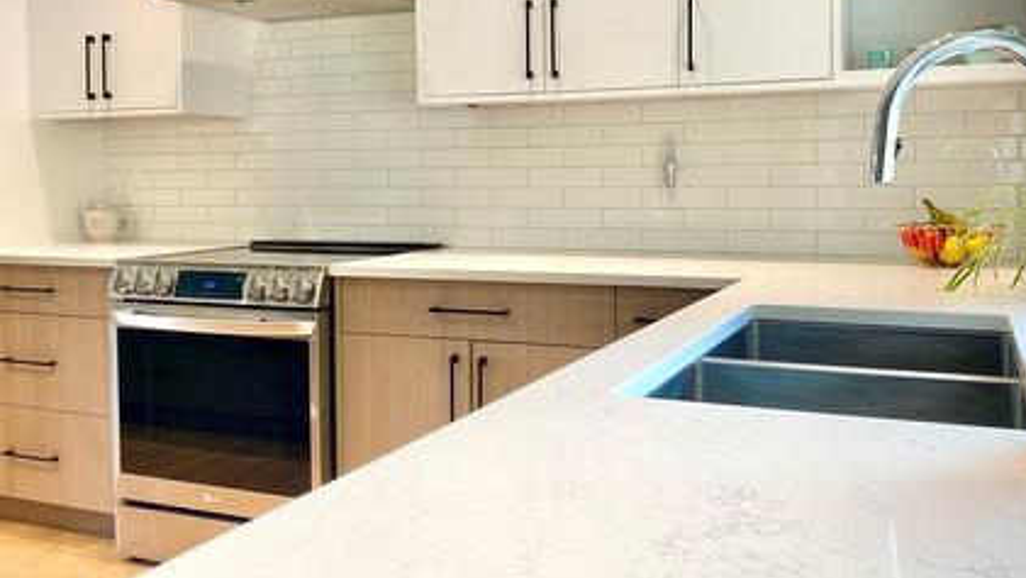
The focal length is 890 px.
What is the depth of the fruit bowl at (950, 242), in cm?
236.7
